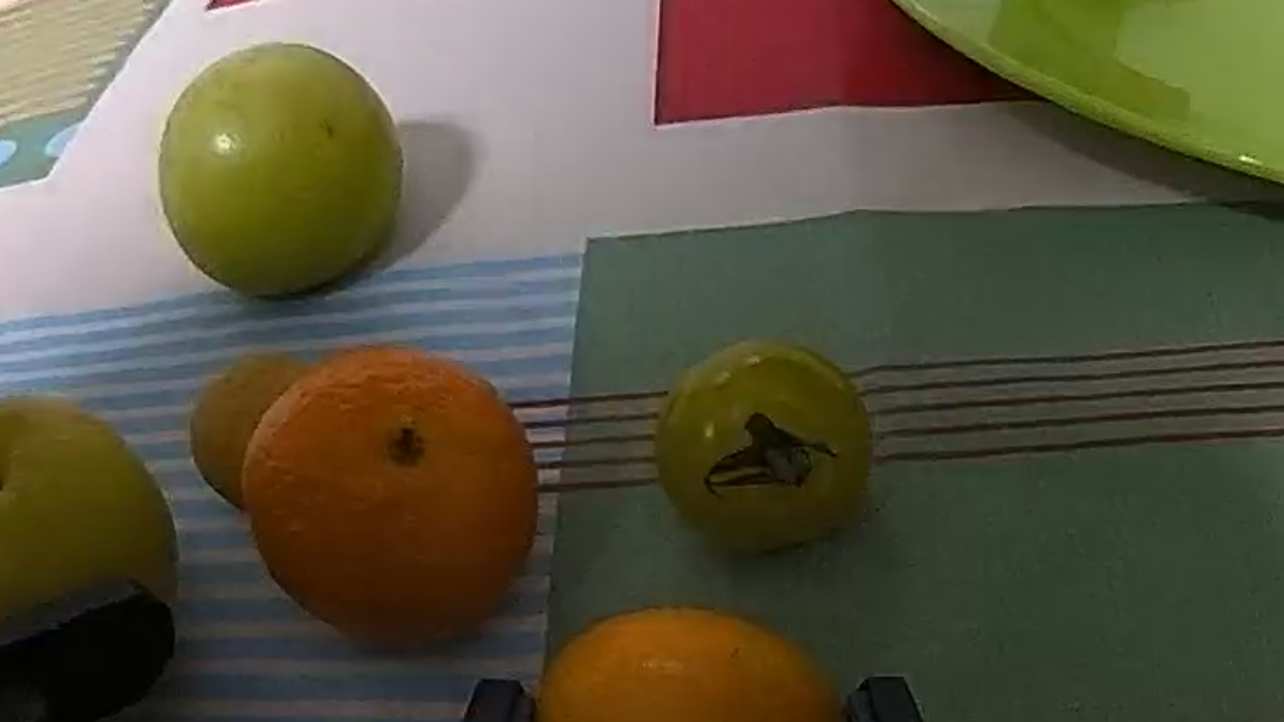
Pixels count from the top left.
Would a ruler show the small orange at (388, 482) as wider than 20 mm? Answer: yes
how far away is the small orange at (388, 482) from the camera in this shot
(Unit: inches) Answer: Roughly 5.0 in from the viewpoint.
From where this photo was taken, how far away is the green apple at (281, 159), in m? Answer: The camera is 0.179 m from the green apple at (281, 159).
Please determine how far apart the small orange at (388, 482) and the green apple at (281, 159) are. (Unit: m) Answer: Somewhere around 0.083 m.
